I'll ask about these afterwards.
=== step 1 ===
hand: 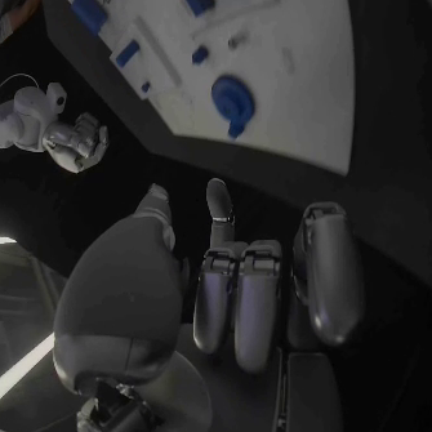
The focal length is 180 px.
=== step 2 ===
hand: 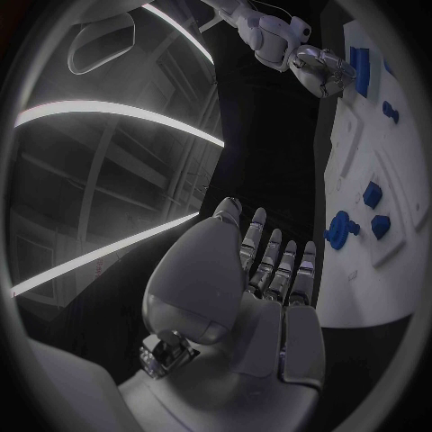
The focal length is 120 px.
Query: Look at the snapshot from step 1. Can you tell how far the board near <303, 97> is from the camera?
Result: 15.2cm
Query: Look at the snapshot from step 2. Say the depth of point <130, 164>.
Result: 179.0cm
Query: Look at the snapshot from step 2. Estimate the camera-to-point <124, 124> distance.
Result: 153.5cm
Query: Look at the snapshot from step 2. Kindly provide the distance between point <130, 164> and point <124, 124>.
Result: 59.6cm
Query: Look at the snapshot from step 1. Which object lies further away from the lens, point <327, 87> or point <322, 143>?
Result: point <322, 143>
